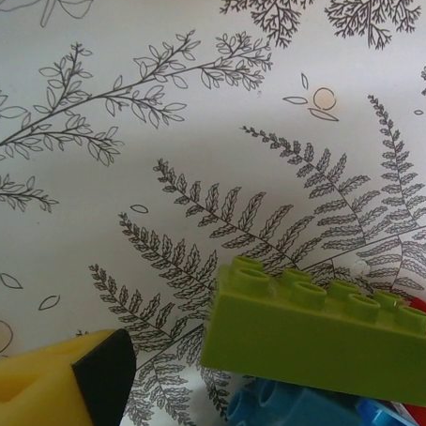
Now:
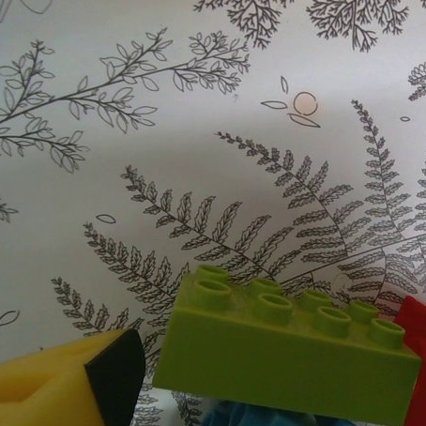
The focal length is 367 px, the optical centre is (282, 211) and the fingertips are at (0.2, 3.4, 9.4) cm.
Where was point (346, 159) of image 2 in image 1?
[363, 151]
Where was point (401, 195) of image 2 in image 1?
[415, 185]
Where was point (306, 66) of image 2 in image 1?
[325, 63]
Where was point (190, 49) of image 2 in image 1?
[217, 49]
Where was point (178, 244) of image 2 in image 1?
[206, 233]
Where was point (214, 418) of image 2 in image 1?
[242, 398]
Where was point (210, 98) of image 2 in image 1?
[236, 95]
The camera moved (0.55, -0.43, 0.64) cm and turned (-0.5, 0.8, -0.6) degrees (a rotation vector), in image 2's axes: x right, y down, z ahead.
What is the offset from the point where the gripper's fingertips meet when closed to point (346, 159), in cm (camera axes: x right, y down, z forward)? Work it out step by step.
Same point in image 1: (363, 151)
Lens distortion: small, but the shift is too small to rely on once the turn is undone
Depth by eye ≈ 11.6 cm
Right of the camera = (x - centre x) * depth / focal length = (346 - 282) * 11.6 / 367 = 2.0 cm
Down from the camera = (y - centre y) * depth / focal length = (159 - 211) * 11.6 / 367 = -1.6 cm
Offset = (right, down, depth) - fingertips = (2.0, -1.6, 11.6) - (0.2, 3.4, 9.4) = (1.8, -5.0, 2.2) cm
If I closed now, would that point be between the fingertips? no
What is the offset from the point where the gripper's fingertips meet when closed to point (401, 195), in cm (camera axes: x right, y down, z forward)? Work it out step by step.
Same point in image 1: (415, 185)
Lens distortion: small
With the camera's turn undone = (415, 185) rotated by (0.5, -0.8, 0.6) degrees = (410, 183)
Shift in y = 183 - 195 = -12 px
Pixels from centre = 183 - 211 = -28 px
Depth = (focal length * move down - pixels from centre * move ahead) / shift = (367 * (-0.43) - (-28) * 0.64) / (-12) = (-157.81 - (-17.92)) / (-12) = -139.89 / (-12) = 11.7 cm
Right of the camera = (x - centre x) * depth / focal length = (401 - 282) * 11.7 / 367 = 3.8 cm
Down from the camera = (y - centre y) * depth / focal length = (195 - 211) * 11.7 / 367 = -0.5 cm
Offset = (right, down, depth) - fingertips = (3.8, -0.5, 11.7) - (0.2, 3.4, 9.4) = (3.6, -3.9, 2.3) cm
If I closed now, would that point be between the fingertips? no
